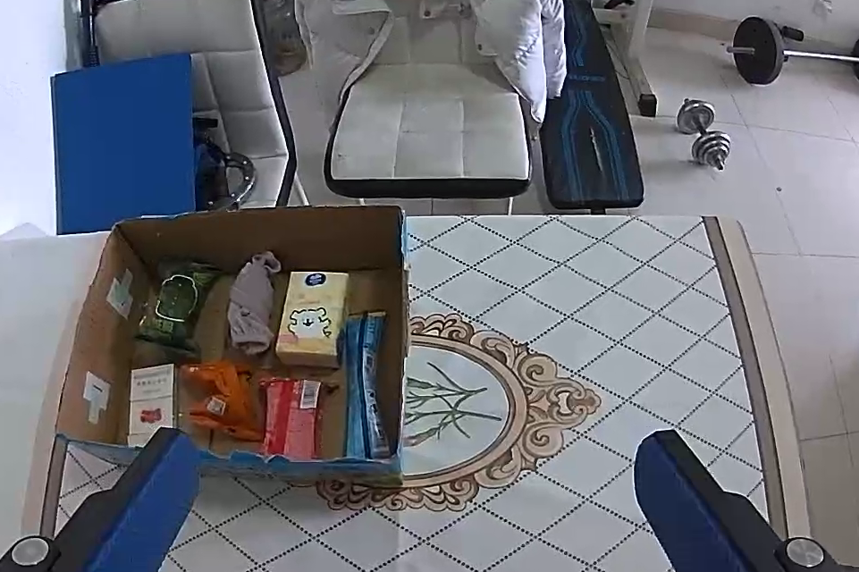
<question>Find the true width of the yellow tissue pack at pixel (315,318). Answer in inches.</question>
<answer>2.6 in</answer>
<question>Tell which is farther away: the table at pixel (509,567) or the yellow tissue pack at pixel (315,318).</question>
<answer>the yellow tissue pack</answer>
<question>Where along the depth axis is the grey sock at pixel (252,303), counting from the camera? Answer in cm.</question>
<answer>The grey sock at pixel (252,303) sits about 57.8 cm away.</answer>
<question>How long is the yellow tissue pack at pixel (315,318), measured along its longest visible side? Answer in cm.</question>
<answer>About 10.0 cm.</answer>
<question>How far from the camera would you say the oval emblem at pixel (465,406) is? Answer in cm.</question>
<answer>Close to 55.1 cm.</answer>
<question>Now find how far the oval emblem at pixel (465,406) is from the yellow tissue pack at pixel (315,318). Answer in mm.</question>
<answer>That's roughly 177 mm.</answer>
